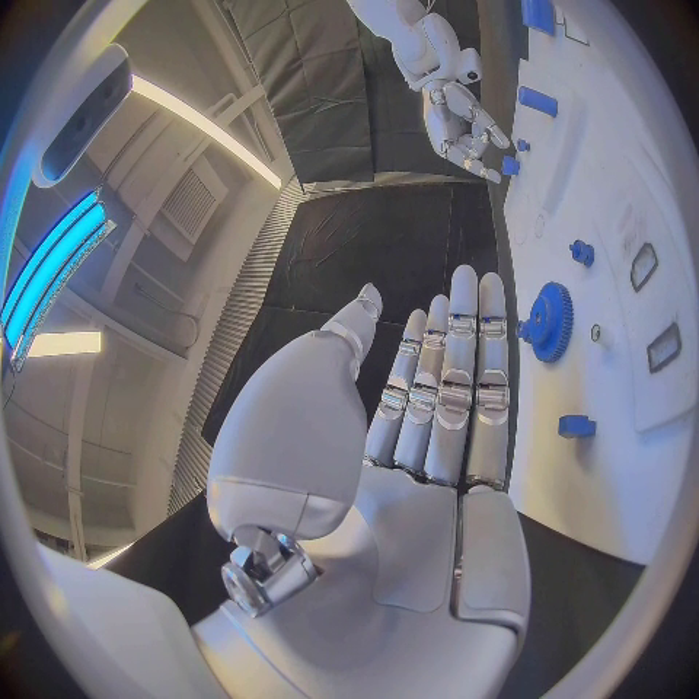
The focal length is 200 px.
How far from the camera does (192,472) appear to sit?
1.06 metres

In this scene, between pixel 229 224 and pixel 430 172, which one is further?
pixel 229 224

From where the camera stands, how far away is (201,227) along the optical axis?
5.162 feet

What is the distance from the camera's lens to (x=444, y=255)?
772 millimetres

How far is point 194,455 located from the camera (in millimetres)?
1101

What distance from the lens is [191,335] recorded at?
1436 mm

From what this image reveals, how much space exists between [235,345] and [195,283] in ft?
3.05

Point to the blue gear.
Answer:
(548, 319)

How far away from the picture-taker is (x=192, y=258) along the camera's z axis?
153.9cm

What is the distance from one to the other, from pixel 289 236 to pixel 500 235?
1.31 metres

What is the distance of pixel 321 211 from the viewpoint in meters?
1.20

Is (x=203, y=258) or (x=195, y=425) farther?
(x=203, y=258)

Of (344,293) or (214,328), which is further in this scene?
(214,328)

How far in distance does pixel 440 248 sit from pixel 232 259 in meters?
1.82

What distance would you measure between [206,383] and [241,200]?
1.71 meters

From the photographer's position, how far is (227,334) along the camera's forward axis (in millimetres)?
1309

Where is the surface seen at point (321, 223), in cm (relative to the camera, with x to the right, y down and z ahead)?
(-20.4, -66.7, 115.3)

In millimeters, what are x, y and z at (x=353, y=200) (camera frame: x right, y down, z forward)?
(2, -780, 1113)
